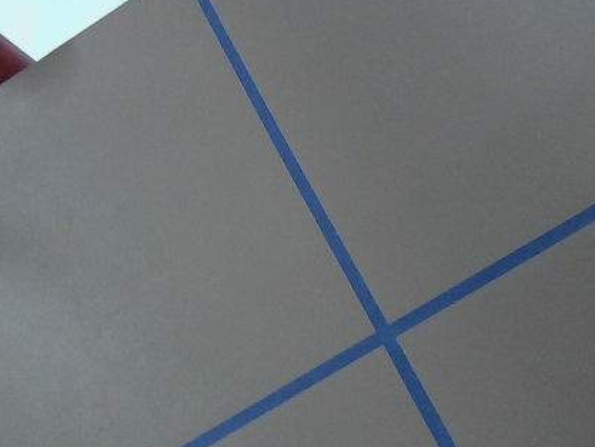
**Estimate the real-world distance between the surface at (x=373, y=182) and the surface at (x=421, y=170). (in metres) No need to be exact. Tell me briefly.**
0.04 m or so.

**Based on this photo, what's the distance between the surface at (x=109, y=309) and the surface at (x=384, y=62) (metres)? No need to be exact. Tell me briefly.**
approx 0.30 m

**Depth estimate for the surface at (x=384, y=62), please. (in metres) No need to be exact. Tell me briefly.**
Somewhere near 0.54 m.

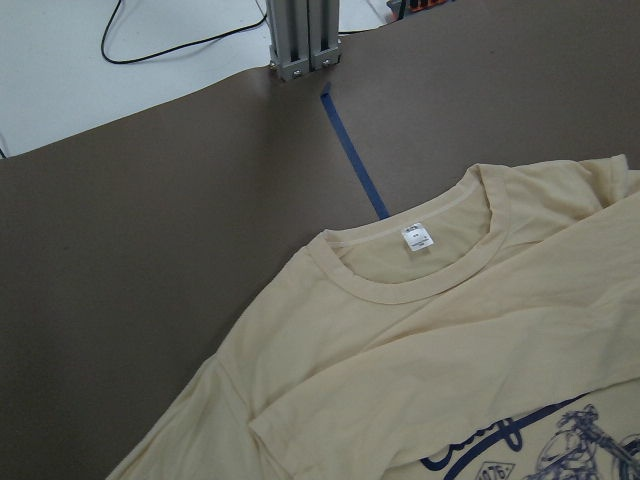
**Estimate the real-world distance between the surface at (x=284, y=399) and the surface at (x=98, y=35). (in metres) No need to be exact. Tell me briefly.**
0.57 m or so.

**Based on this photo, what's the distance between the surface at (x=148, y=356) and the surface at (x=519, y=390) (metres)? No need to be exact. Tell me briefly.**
approx 0.30 m

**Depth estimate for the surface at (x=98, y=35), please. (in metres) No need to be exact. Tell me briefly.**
Somewhere near 0.64 m.

